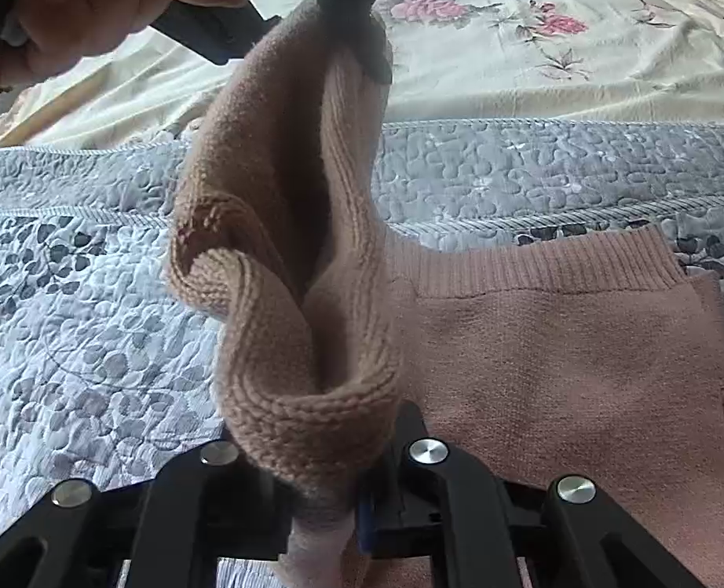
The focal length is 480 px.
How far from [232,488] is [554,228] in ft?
1.250

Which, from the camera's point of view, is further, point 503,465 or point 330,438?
point 503,465

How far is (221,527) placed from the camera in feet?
0.234

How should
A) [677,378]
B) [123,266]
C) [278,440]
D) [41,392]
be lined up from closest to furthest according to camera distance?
[278,440]
[677,378]
[41,392]
[123,266]

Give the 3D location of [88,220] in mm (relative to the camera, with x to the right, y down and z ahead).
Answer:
(-307, -77, 474)

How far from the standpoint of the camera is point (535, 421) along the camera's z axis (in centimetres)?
27.2

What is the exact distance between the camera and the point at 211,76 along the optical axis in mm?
681

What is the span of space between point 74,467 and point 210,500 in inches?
11.48

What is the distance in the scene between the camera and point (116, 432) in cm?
31.0

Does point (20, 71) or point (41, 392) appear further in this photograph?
point (41, 392)

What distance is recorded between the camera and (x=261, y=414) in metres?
0.076

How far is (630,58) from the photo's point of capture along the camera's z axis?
0.561 meters

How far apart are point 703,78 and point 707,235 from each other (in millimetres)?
335

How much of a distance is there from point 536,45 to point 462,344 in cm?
54.2

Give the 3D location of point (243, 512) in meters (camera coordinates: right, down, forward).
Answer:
(-0.019, 0.038, 0.075)

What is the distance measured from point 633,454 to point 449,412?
0.387ft

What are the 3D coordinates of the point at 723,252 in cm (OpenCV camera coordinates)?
(30.8, -2.3, 32.3)

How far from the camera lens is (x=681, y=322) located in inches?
10.78

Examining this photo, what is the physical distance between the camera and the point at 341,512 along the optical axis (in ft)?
0.286

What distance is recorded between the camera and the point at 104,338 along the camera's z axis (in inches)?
14.69

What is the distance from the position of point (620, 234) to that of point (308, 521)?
1.195 ft

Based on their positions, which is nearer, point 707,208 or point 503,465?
point 503,465

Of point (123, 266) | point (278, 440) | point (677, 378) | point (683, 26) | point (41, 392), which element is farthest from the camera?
point (683, 26)
